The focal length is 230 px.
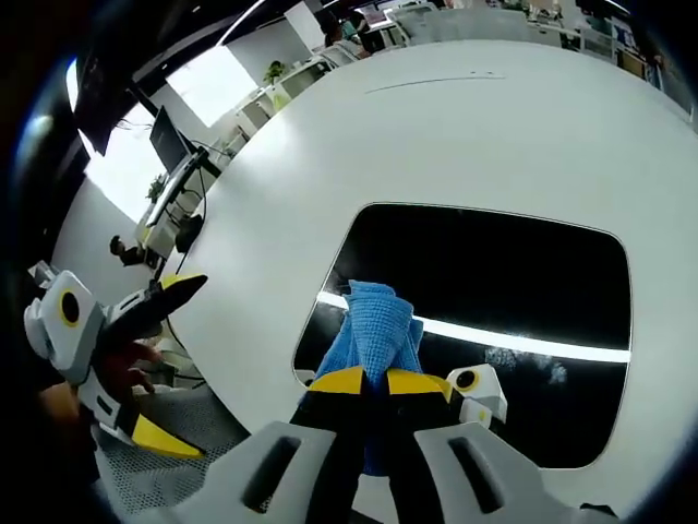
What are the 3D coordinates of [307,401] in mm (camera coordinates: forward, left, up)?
(71, 20, -49)

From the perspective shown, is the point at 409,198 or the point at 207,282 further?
the point at 207,282

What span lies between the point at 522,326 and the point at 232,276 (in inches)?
11.68

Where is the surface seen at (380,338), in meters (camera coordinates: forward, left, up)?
(0.101, -0.009, -0.034)

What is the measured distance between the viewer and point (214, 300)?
0.834 ft

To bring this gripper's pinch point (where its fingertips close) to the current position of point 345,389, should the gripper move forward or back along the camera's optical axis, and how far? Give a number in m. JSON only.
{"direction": "back", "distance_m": 0.049}

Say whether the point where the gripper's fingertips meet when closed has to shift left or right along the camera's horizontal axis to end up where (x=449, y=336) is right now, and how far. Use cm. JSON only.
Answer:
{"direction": "right", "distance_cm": 4.0}

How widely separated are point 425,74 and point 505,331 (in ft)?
1.671

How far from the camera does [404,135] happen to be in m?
0.245

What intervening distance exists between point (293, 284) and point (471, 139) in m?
0.233

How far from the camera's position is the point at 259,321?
0.199 meters

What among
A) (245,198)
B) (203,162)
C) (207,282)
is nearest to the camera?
(207,282)

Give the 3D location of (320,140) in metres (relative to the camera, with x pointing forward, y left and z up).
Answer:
(0.338, 0.069, 0.208)

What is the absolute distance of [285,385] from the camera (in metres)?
0.155

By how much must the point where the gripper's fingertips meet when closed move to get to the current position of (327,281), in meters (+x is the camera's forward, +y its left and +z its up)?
(0.053, 0.038, 0.042)

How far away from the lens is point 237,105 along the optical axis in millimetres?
3265

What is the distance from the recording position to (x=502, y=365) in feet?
0.326

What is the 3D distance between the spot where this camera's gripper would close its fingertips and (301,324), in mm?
77

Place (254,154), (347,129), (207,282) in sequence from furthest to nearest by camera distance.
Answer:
(254,154), (347,129), (207,282)

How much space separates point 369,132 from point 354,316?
272mm

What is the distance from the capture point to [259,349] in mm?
183

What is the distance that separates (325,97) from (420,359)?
2.178ft

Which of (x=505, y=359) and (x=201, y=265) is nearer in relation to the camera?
(x=505, y=359)

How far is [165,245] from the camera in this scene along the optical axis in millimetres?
1575

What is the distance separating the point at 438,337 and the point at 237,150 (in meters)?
4.800

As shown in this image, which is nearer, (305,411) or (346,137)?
(305,411)

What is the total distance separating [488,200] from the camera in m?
0.155
